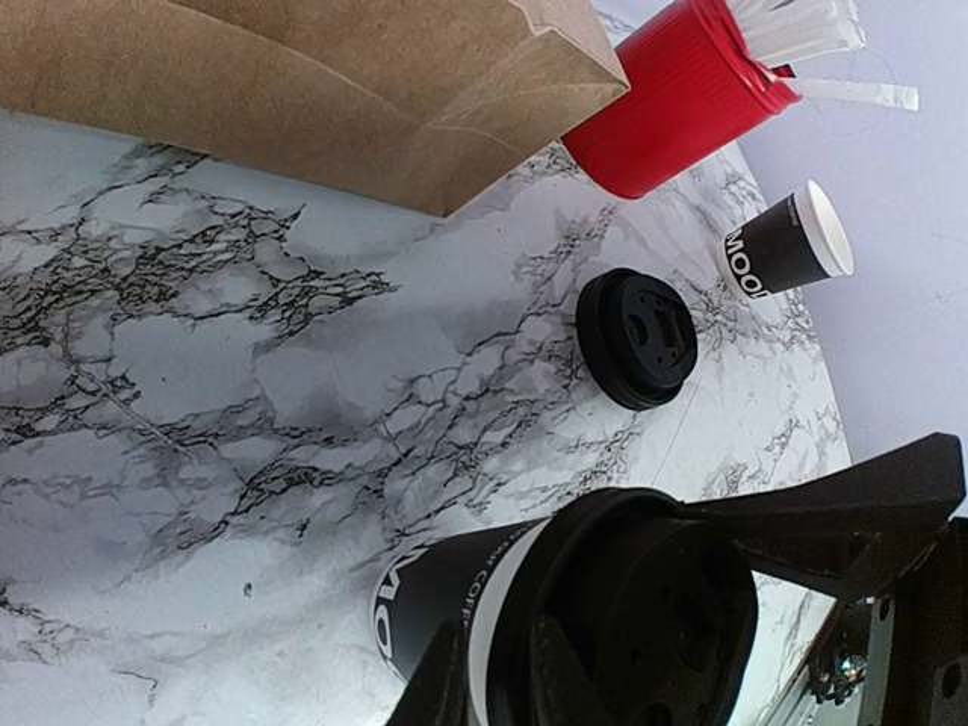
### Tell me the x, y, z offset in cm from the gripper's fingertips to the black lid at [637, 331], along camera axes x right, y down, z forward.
8.4, -7.7, 19.9

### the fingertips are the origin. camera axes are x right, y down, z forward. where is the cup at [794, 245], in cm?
24.5, -15.7, 26.5

